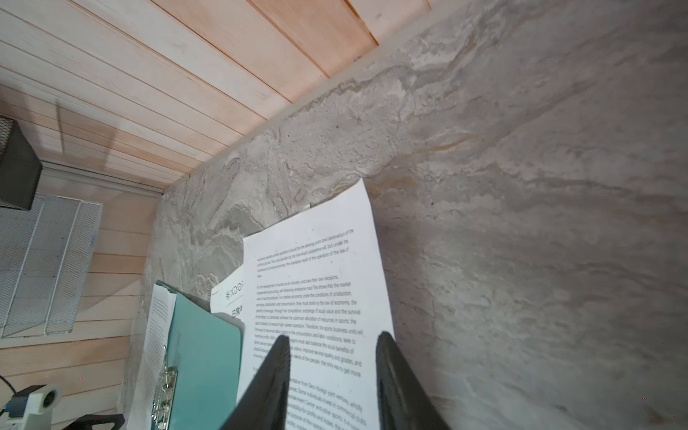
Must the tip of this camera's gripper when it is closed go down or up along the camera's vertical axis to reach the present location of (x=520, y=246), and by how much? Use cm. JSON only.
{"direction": "up", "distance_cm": 3.5}

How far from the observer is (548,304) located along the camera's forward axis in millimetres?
100

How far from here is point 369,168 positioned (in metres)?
0.182

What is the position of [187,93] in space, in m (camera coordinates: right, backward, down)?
(-0.195, -0.335, -0.154)

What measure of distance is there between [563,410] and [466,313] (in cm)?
4.2

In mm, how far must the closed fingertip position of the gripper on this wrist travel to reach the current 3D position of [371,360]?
74

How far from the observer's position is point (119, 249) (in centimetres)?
79.1

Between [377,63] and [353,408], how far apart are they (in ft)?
0.776

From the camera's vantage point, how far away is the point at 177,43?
0.257 meters

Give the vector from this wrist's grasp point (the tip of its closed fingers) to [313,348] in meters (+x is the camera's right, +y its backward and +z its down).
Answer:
(-0.010, -0.093, 0.050)

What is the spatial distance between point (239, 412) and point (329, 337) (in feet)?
0.414

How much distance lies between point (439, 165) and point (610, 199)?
7.0 cm

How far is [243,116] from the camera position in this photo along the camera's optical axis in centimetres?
37.0

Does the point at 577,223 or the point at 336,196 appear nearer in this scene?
the point at 577,223

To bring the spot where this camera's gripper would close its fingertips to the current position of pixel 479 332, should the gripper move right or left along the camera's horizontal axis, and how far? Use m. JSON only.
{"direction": "right", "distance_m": 0.074}

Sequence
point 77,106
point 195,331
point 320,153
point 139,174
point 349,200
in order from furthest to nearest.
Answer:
1. point 139,174
2. point 77,106
3. point 195,331
4. point 320,153
5. point 349,200

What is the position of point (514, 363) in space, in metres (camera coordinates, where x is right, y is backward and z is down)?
(0.081, -0.104, 0.062)

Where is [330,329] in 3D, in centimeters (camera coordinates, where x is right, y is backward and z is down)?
(0.2, -17.8, 8.2)

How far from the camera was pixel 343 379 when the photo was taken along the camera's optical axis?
16.2cm

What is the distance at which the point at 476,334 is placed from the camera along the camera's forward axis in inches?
4.54

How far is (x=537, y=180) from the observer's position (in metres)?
0.110

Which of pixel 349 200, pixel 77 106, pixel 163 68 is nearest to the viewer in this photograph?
pixel 349 200

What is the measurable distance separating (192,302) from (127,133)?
1.128ft

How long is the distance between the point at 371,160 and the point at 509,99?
3.40 inches

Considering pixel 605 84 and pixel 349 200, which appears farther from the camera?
pixel 349 200

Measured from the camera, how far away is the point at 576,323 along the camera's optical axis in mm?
93

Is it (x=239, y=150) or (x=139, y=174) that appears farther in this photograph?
(x=139, y=174)
